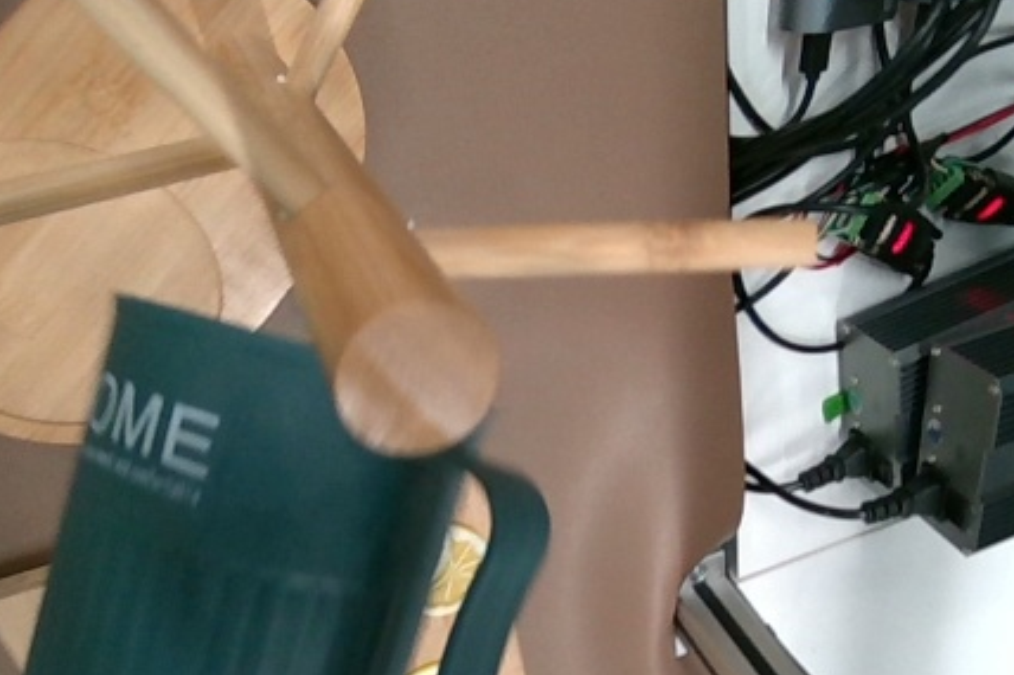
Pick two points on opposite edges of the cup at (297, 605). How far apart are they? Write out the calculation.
Real span ≈ 8.3 cm
Endpoints: (59, 545), (499, 657)
Span in the image = √((499 - 59)² + (657 - 545)²) = 454 px
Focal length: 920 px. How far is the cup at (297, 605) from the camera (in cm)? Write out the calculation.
Distance = focal length × real span / span in the image = 920 × 8.3 / 454 = 16.8 cm
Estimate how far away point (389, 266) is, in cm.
13.5
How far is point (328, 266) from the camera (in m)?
0.138
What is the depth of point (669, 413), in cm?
52.0
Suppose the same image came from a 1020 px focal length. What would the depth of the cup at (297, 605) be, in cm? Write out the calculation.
Distance = focal length × real span / span in the image = 1020 × 8.3 / 454 = 18.6 cm
